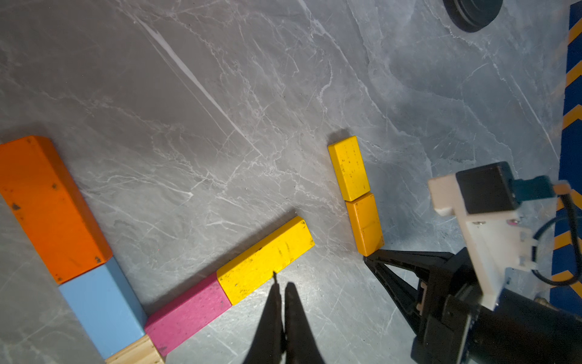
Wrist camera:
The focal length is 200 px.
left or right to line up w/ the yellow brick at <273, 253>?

Left

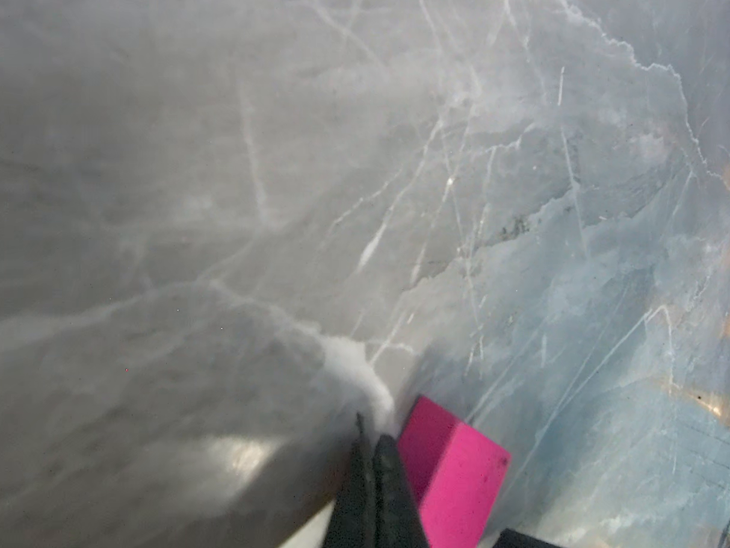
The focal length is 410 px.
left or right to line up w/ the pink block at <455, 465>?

Right

